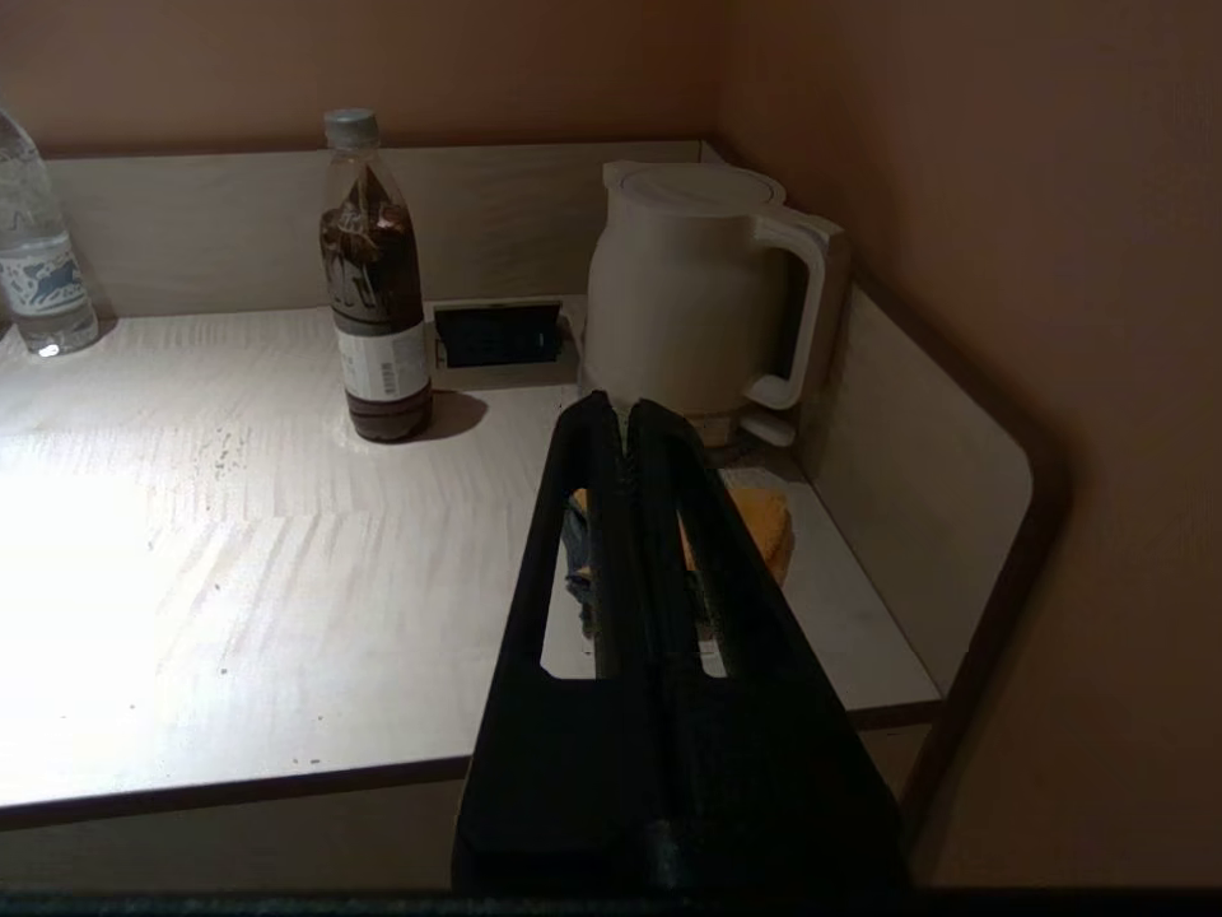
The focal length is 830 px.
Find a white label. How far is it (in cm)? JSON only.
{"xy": [383, 361], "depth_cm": 59.3}
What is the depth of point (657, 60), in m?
0.74
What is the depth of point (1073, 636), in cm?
37.5
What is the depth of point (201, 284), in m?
0.80
